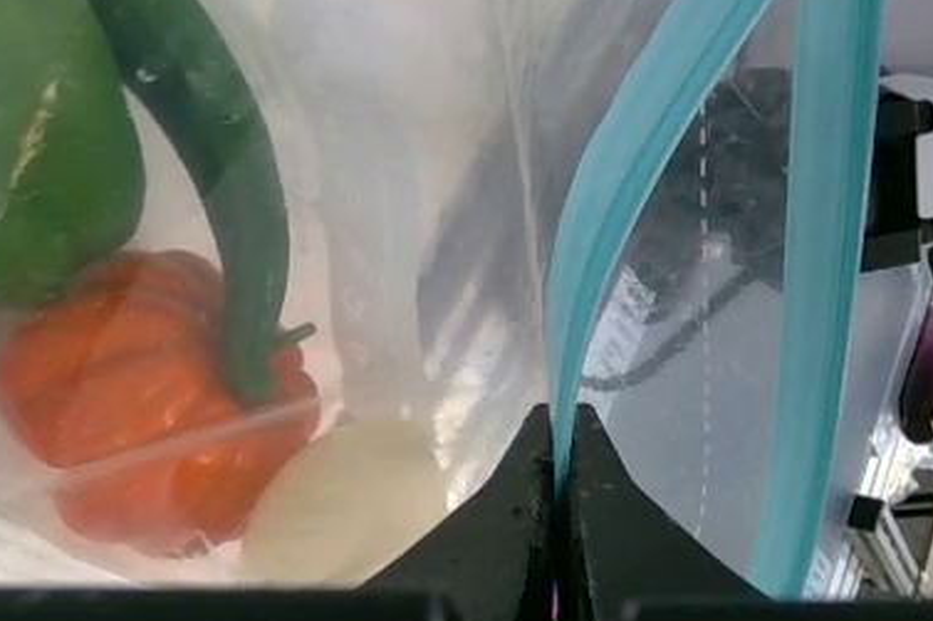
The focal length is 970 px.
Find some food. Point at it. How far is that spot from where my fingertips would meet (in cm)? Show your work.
Where the fingertips would meet: pixel (558, 424), depth ≈ 14.9 cm
Food: pixel (107, 377), depth ≈ 24.5 cm
Forward = object depth − fingertip depth = 24.5 − 14.9 = 9.6 cm
Right of the fingertips ≈ -11.6 cm
Down from the fingertips ≈ 0.0 cm
Total distance = √(forward² + right² + down²) = √(9.6² + (-11.6)² + 0.0²) = 15.1 cm
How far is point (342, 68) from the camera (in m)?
0.339
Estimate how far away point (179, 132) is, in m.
0.265
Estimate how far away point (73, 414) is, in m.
0.246
